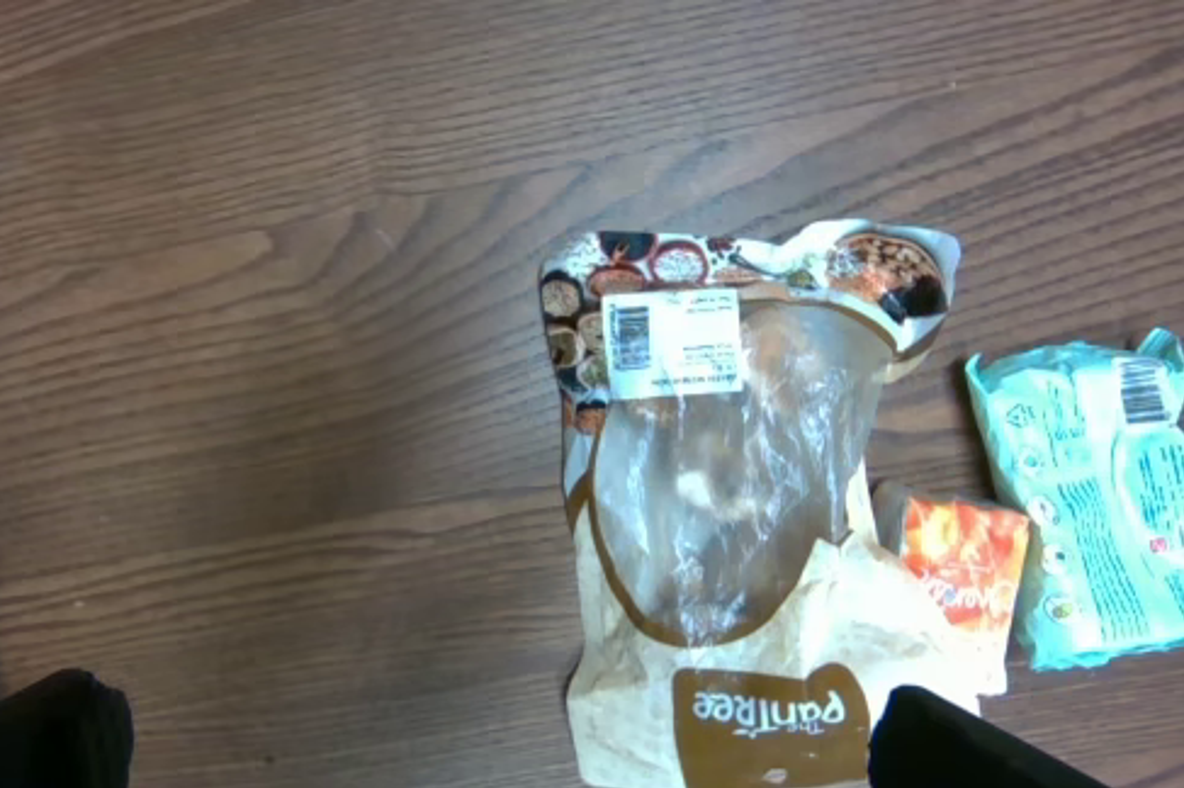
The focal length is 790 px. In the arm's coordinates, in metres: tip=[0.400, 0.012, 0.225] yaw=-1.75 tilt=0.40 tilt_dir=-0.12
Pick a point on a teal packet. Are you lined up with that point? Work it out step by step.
Teal packet: at (1124, 594)
Going straight down, the gripper lands at: (502, 493)
Offset right in the picture ~ 0.231 m
Offset up in the picture ~ -0.032 m
Picture right, in the arm's axes = (cos(yaw), sin(yaw)) = (cos(-1.75), sin(-1.75)) = (-0.178, -0.984)
Picture up, in the arm's axes = (-sin(yaw), cos(yaw)) = (0.984, -0.178)
Move = offset right * picture right + offset up * picture up = 0.231 * (-0.178, -0.984) + (-0.032) * (0.984, -0.178) = (-0.073, -0.222) m
New position = tip + move = (0.400, 0.012) + (-0.073, -0.222) = (0.327, -0.210) m
Distance to move = sqrt((-0.073)**2 + (-0.222)**2) = 0.234 m
Lined up (within 0.02 m)? 0.234 >= 0.02, so no
